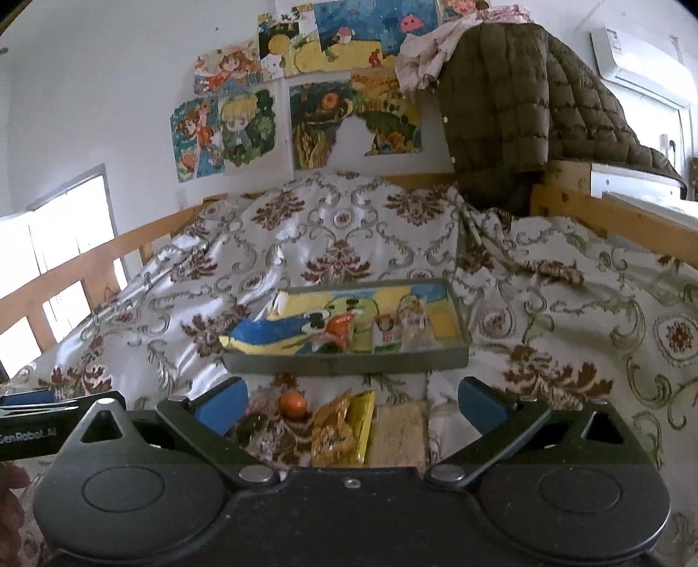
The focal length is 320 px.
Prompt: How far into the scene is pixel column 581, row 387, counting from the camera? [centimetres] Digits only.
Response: 31.6

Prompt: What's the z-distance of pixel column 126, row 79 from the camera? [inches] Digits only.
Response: 41.2

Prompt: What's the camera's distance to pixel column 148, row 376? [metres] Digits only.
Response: 0.412

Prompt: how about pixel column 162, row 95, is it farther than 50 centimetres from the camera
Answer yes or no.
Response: Yes

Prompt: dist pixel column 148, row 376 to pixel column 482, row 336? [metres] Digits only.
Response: 0.513

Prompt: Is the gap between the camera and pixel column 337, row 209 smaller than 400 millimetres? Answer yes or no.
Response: No

